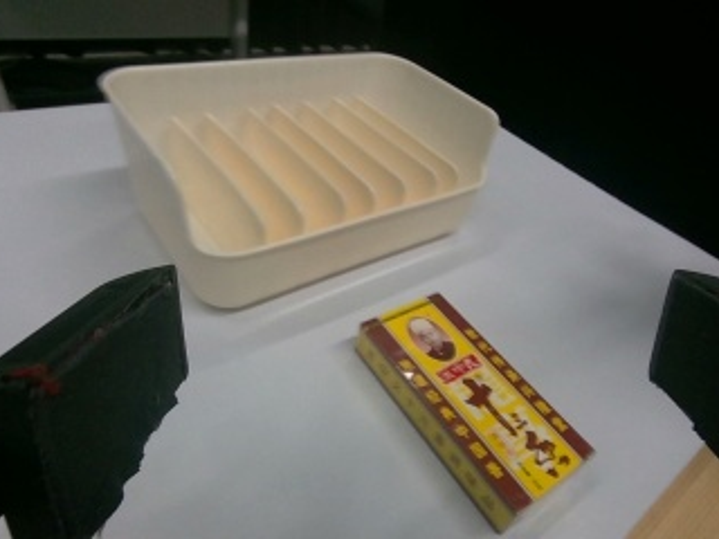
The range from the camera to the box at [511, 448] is 225 millimeters.
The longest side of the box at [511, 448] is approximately 117 millimeters.
